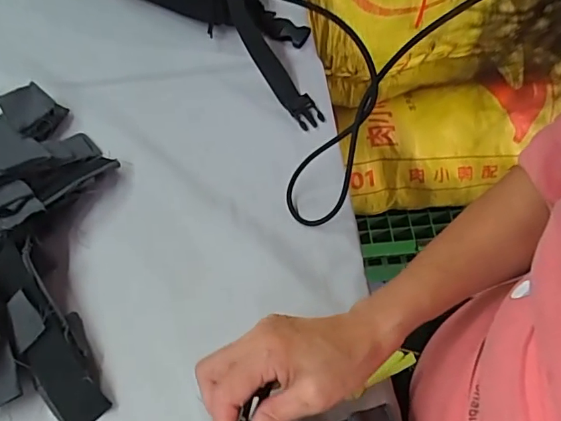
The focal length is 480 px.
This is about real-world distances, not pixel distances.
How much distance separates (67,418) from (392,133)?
792 millimetres

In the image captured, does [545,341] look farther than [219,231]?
No

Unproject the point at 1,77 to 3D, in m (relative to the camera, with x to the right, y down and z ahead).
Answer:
(-0.355, -0.166, 0.612)

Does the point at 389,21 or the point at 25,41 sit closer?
the point at 25,41

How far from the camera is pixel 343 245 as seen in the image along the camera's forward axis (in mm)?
469

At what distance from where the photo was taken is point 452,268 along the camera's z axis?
1.162 feet

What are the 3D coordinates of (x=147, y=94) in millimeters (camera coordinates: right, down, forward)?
(-162, -138, 589)

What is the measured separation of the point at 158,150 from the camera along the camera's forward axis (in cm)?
54.8

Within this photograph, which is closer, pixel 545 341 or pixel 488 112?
pixel 545 341

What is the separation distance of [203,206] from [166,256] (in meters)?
0.07

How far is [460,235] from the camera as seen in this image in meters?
0.37

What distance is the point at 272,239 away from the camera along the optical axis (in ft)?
1.59

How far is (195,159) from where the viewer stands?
0.54 m

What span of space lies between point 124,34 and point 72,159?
209 millimetres

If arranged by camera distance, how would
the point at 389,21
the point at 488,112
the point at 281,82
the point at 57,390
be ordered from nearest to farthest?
the point at 57,390 < the point at 281,82 < the point at 389,21 < the point at 488,112

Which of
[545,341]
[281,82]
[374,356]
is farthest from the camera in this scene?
[281,82]

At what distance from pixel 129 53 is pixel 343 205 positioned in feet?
1.13

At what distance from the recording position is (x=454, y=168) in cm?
100.0

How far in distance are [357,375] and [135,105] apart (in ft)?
1.38

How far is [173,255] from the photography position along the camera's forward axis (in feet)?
1.56

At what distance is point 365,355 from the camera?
1.018 ft

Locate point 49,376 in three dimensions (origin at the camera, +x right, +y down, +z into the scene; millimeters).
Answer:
(-193, 139, 387)

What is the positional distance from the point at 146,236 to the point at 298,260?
15.6 cm
